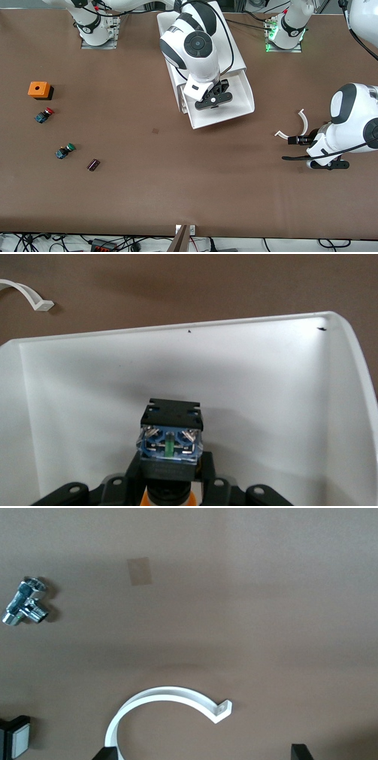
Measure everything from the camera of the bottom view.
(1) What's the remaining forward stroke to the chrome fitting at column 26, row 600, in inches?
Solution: around 6.3 inches
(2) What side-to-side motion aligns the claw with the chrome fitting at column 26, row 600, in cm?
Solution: left: 20.7 centimetres
